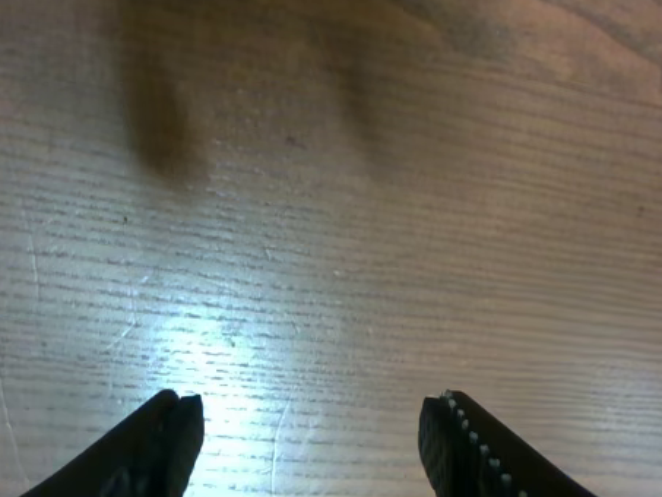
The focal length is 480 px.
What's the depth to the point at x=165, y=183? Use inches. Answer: 5.2 inches.
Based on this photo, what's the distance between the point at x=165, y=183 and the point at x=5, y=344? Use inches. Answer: 2.7 inches.
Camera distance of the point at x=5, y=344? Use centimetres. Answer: 13.5 centimetres.
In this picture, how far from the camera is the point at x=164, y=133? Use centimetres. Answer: 12.7 centimetres.
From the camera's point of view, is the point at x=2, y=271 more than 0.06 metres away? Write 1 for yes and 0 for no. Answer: 1
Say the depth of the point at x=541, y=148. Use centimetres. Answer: 15.8 centimetres.
